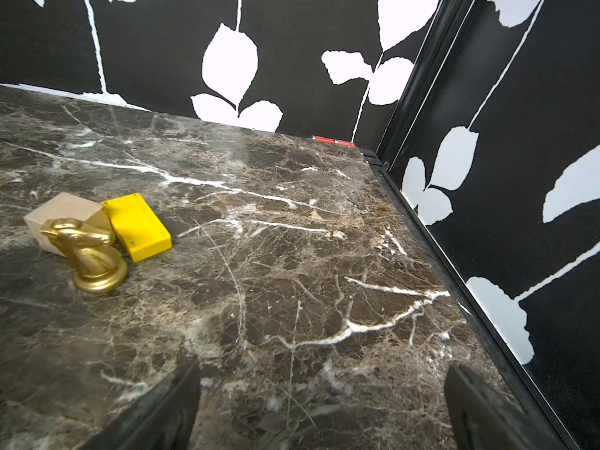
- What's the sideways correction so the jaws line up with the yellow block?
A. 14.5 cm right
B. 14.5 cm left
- B
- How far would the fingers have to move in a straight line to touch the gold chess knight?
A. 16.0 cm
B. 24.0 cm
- A
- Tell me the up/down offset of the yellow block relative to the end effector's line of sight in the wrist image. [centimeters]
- 0.2 cm up
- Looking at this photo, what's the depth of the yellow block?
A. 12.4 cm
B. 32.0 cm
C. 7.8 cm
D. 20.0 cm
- D
